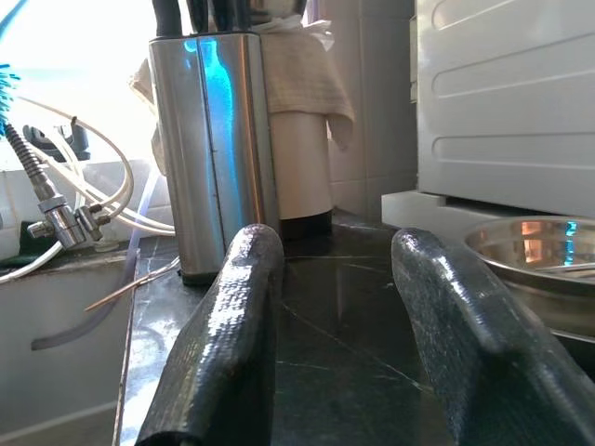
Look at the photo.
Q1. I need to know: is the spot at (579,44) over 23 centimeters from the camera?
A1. yes

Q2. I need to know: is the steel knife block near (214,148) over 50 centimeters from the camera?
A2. no

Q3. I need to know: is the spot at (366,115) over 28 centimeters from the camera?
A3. yes

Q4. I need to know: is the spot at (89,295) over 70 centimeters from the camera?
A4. no

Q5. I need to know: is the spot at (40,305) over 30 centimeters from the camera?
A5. yes

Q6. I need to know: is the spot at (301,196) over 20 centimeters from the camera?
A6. yes

